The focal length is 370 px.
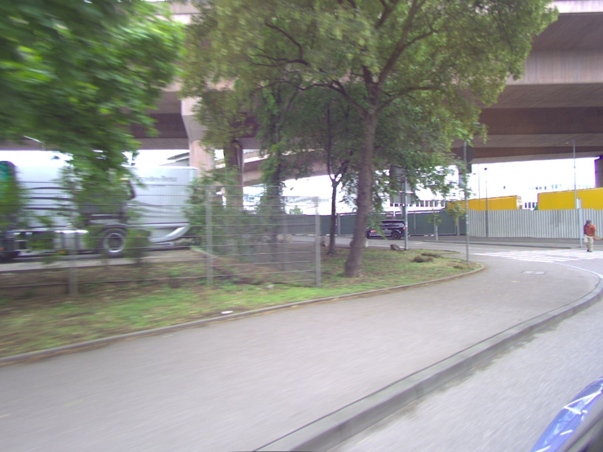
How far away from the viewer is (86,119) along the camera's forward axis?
5.99m

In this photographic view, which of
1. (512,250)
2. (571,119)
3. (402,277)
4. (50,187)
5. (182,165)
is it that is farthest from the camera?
(571,119)

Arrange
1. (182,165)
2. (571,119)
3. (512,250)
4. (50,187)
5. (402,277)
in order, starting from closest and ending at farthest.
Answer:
(50,187), (402,277), (182,165), (512,250), (571,119)

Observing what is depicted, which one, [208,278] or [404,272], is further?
[404,272]

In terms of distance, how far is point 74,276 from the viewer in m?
6.72

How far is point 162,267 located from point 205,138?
4.11 metres

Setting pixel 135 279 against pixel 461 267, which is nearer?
pixel 135 279

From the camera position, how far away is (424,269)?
11764 millimetres

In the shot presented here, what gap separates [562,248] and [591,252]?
3.62 meters

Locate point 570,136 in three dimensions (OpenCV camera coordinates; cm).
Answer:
(2869, -924, 4214)

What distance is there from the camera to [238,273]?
7.83 m

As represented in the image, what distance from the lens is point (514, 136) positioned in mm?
41438

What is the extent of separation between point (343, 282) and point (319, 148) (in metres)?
11.4

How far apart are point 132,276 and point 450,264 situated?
10152 millimetres

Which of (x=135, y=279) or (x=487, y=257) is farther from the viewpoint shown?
(x=487, y=257)

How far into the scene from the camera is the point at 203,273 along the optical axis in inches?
299

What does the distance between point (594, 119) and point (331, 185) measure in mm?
37879

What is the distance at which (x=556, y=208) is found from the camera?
34573 millimetres

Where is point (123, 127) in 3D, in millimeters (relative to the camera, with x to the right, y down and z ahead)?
(-3148, -1673, 6402)

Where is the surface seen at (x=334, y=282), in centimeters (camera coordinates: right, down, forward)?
(82, 134, 939)

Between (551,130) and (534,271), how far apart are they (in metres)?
35.1

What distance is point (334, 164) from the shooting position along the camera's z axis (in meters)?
19.0

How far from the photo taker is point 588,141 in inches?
1734
